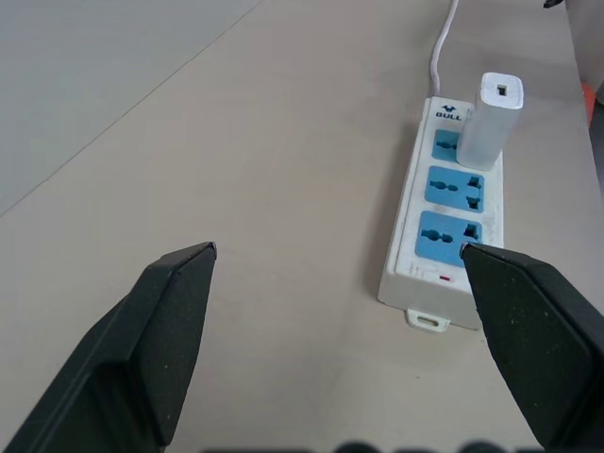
I want to know how far the surface at column 234, row 25 is from the camera. (Unit: mm) A rough figure will do.
Approx. 446 millimeters.

What's the depth of the surface at column 134, row 438 in this frame in mm? A rough figure will do.
Approx. 63 millimeters.

i need the depth for the white charger near column 491, row 122
(Unit: mm) A rough figure will do.
Approx. 211 millimeters.

Give the depth of the surface at column 20, row 377 relative to the camera. (Unit: mm) A rough figure will do.
Approx. 189 millimeters.

Is the surface at column 21, row 361 nearer the camera than the surface at column 187, row 55 is?
Yes.

Report the point-to-point distance between the white charger near column 491, row 122 and the surface at column 391, row 107. (Unit: mm) A rough figure will do.
Approx. 134 millimeters.

